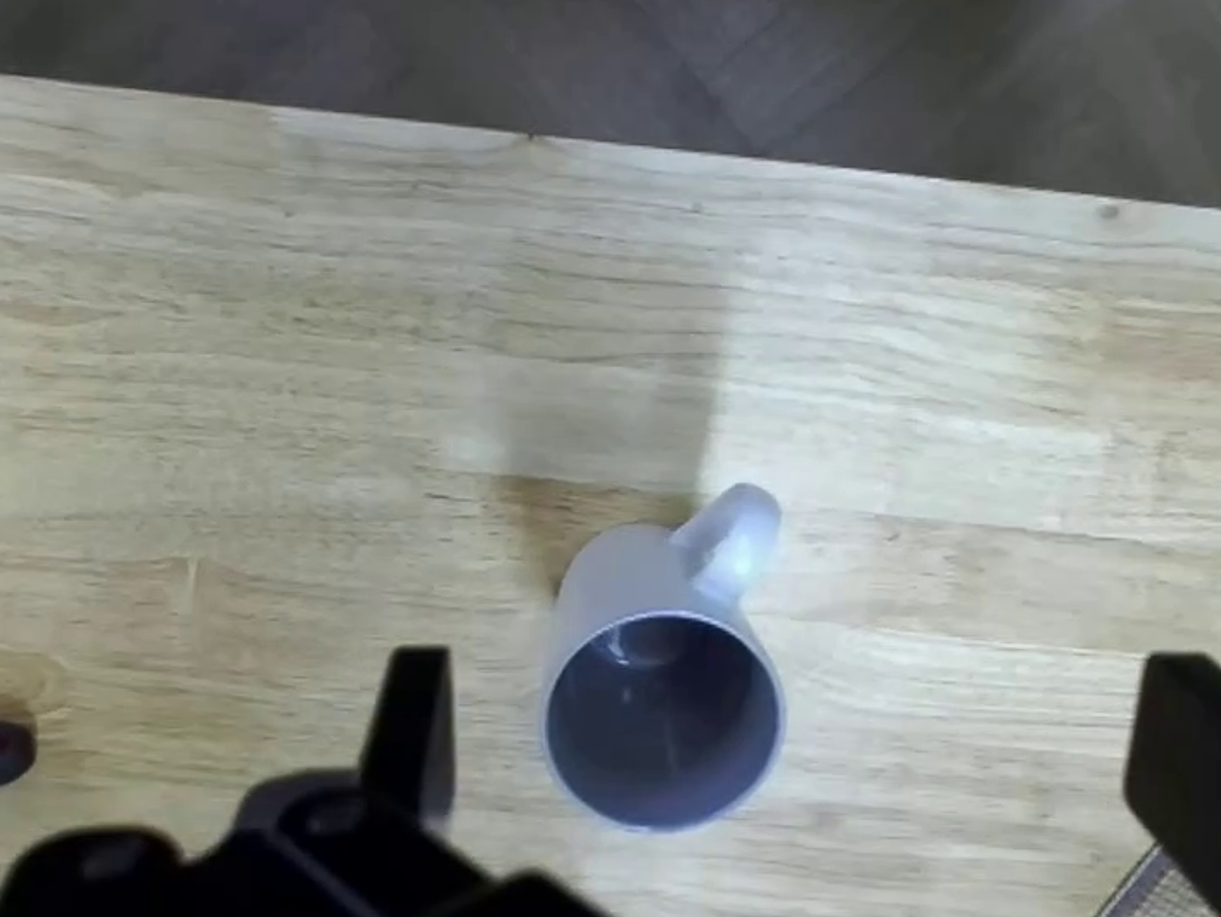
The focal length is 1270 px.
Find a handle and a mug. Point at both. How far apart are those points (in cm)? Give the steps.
Handle: at (728, 540), depth: about 44.1 cm
Mug: at (659, 691), depth: about 53.9 cm
Offset in the image plane: about 6.6 cm
Depth offset = 53.9 - 44.1 = 9.8 cm
Total distance = sqrt(offset in the image plane^2 + depth offset^2) = sqrt(6.6^2 + 9.8^2) = 11.8 cm
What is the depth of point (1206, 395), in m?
0.528
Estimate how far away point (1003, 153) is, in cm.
119.1
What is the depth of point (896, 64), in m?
1.168
